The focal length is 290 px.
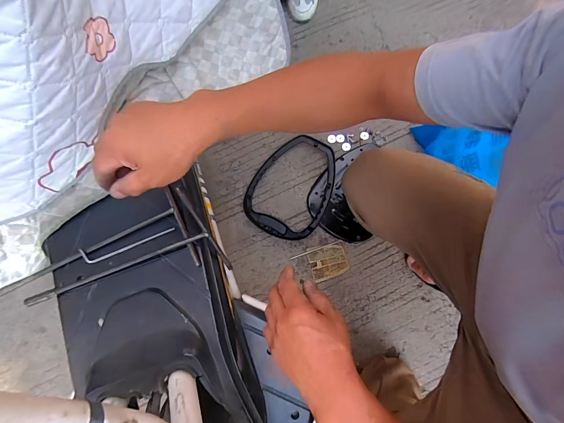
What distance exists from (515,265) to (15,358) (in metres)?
1.055

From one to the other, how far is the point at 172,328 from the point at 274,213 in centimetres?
47.5

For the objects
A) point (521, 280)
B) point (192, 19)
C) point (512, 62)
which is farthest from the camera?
point (192, 19)

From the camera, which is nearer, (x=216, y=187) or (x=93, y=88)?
(x=93, y=88)

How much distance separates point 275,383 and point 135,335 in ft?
0.798

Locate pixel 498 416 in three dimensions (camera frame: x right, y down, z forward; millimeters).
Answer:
(281, 267, 379)

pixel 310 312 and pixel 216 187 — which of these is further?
pixel 216 187

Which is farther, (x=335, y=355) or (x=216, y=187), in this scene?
(x=216, y=187)

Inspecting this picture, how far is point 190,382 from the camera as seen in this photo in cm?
37.3

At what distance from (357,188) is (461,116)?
30.1 cm

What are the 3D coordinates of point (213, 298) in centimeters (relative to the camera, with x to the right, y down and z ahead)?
(-10.3, 13.2, 44.0)

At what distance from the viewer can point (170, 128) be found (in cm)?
30.2

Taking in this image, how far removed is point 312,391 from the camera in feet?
1.027

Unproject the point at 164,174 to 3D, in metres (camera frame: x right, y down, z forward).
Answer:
(-0.128, -0.040, 0.318)

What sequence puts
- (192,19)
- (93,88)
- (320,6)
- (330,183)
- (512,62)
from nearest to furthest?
(512,62), (93,88), (192,19), (330,183), (320,6)

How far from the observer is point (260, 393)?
48.0 cm

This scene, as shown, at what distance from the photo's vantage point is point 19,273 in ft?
1.866

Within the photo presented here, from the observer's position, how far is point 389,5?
0.964m

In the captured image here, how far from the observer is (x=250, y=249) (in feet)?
2.689

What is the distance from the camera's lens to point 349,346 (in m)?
0.330

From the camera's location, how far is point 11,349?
74.1cm

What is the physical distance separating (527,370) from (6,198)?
67.6 cm

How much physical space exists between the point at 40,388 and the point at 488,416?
0.941 meters
